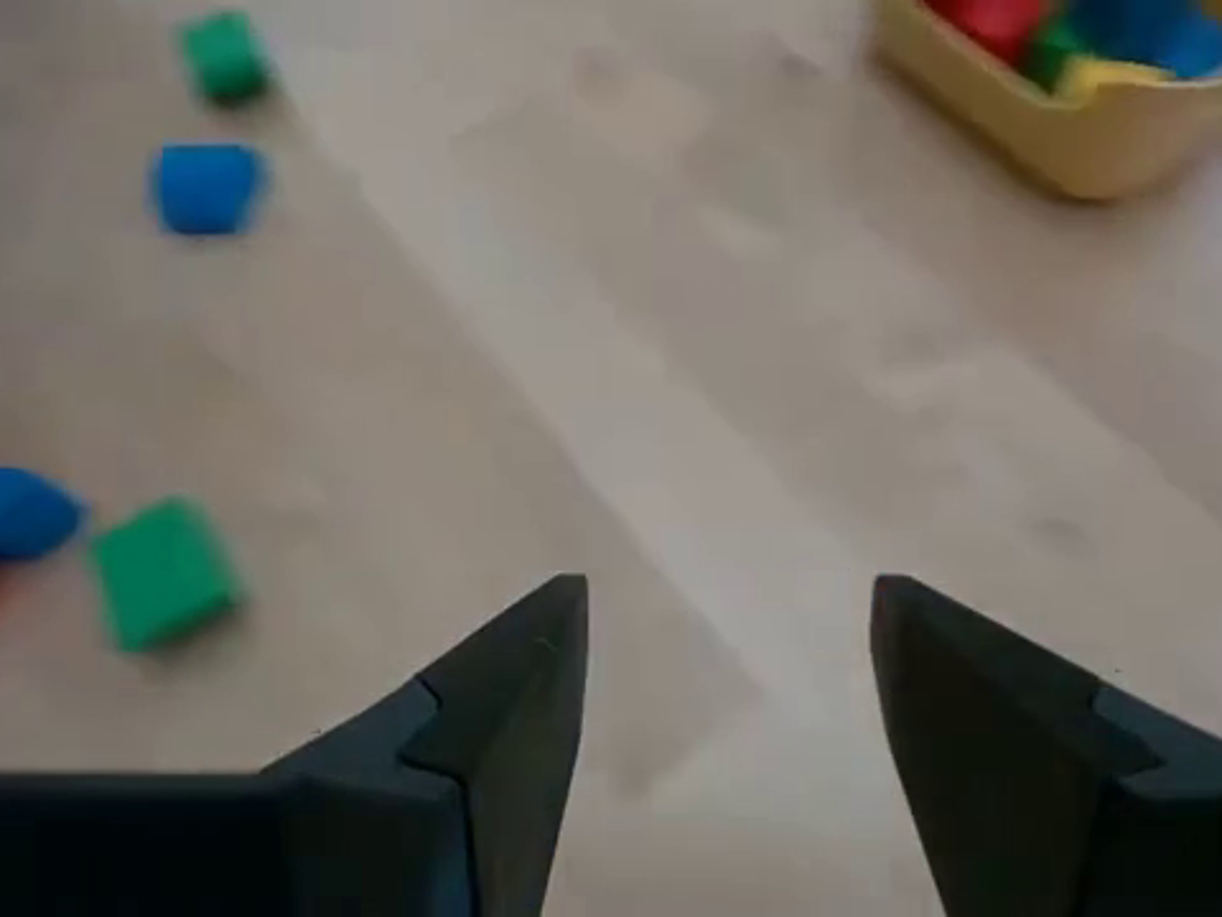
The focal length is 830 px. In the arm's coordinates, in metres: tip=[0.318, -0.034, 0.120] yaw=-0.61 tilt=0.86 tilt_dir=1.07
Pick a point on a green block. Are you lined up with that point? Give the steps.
Green block: pixel (169, 582)
Spot straight below the gripper: (745, 756)
Gap right in the picture ≈ -0.160 m
Gap up in the picture ≈ 0.044 m
Picture right, in the arm's axes = (cos(yaw), sin(yaw)) = (cos(-0.61), sin(-0.61)) = (0.820, -0.573)
Picture up, in the arm's axes = (-sin(yaw), cos(yaw)) = (0.573, 0.820)
Move = gap right × picture right + gap up × picture up = -0.160 × (0.820, -0.573) + 0.044 × (0.573, 0.820) = (-0.106, 0.128) m
Target = tip + move = (0.318, -0.034) + (-0.106, 0.128) = (0.212, 0.094) m
Distance to move = √((-0.106)² + 0.128²) = 0.166 m
Lined up (within 0.02 m)? 0.166 ≥ 0.02, so no
